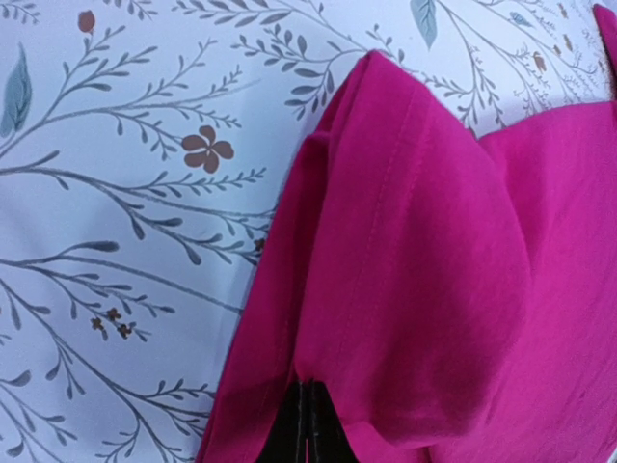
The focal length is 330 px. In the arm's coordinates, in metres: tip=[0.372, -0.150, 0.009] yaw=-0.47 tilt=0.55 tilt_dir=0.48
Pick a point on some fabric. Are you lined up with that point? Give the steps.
Fabric: pixel (436, 282)
Going straight down, the gripper lands at: (299, 383)
Error right in the picture: about 0.027 m
Error up in the picture: about 0.038 m
Picture right, in the arm's axes = (cos(yaw), sin(yaw)) = (cos(-0.47), sin(-0.47)) = (0.892, -0.453)
Picture up, in the arm's axes = (-sin(yaw), cos(yaw)) = (0.453, 0.892)
Move = error right * picture right + error up * picture up = 0.027 * (0.892, -0.453) + 0.038 * (0.453, 0.892) = (0.041, 0.022) m
New position = tip + move = (0.372, -0.150) + (0.041, 0.022) = (0.413, -0.128) m
Length of the move = sqrt(0.041^2 + 0.022^2) = 0.047 m
Lined up (within 0.02 m)? 0.047 >= 0.02, so no
